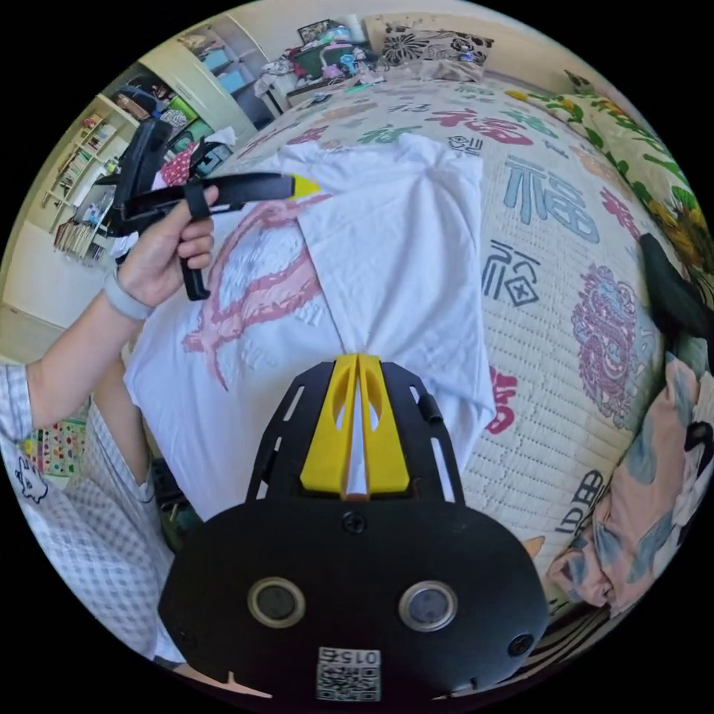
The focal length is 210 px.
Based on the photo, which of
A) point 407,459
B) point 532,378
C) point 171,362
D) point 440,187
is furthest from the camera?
point 171,362

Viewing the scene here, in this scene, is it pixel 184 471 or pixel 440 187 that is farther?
pixel 184 471

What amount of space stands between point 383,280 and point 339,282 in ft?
0.13

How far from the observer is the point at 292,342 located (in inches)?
7.16

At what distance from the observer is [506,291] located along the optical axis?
0.14 meters

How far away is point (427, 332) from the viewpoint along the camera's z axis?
0.15 m

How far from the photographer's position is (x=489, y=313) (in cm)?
14.0

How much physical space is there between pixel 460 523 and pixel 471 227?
0.22 metres

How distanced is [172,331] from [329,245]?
0.968 ft

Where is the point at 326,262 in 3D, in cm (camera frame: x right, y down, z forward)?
(-3.0, -9.7, 18.7)

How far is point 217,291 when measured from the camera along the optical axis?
23.4 cm

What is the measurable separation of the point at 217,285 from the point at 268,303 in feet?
0.39

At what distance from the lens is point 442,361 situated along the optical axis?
14.5cm

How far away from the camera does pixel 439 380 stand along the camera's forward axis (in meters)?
0.14

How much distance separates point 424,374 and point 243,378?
16.9 cm

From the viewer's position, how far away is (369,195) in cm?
19.1

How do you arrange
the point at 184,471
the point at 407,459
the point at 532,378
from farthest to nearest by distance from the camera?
the point at 184,471, the point at 532,378, the point at 407,459

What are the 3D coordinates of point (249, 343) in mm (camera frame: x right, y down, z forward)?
(-111, -19, 196)

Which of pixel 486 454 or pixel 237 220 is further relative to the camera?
pixel 237 220

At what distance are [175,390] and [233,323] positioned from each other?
15.0cm

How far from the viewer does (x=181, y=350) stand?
0.24 metres

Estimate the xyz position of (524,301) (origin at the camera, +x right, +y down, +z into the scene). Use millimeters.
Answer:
(133, -49, 132)

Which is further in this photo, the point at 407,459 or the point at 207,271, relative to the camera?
the point at 207,271
